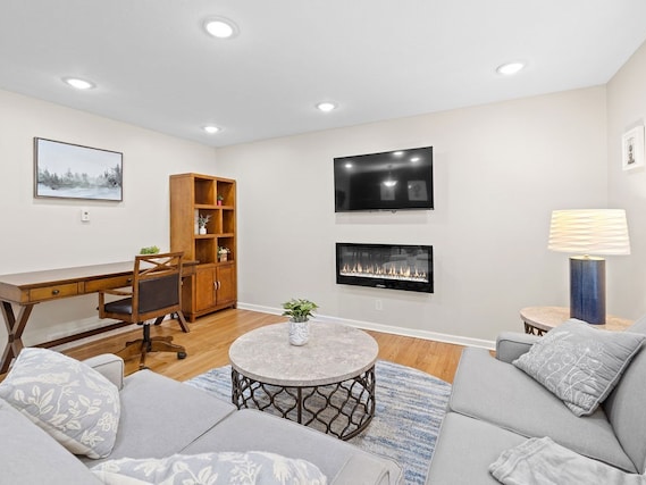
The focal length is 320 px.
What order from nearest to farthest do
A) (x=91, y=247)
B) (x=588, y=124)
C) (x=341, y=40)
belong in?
(x=341, y=40)
(x=588, y=124)
(x=91, y=247)

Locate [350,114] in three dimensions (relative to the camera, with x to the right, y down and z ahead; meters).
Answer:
(0.28, -1.33, 3.34)

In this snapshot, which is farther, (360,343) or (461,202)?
(461,202)

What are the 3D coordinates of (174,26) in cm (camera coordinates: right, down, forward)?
(-87, -126, 189)

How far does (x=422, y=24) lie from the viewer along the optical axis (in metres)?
1.87

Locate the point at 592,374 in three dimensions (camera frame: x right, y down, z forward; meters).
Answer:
(1.09, 0.53, 1.29)

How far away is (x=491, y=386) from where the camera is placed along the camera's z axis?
4.84 ft

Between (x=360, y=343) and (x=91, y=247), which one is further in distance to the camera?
(x=91, y=247)

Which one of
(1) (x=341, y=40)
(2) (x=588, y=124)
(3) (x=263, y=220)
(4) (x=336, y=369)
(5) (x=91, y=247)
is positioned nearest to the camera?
(4) (x=336, y=369)

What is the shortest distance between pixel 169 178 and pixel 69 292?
1.92 metres

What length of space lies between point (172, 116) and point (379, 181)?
2.31m

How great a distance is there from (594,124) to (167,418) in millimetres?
3601

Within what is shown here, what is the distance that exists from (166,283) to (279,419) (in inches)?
84.6

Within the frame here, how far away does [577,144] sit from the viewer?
2722mm

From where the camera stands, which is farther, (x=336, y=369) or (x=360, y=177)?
(x=360, y=177)

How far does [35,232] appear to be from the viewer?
2.98 m

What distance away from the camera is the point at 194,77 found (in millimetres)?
2529

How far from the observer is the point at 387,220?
11.7 feet

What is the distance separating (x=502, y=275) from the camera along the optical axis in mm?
3029

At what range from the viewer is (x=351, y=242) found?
3.76m

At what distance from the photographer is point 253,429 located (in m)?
1.19

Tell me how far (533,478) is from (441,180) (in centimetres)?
274

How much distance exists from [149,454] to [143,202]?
340cm
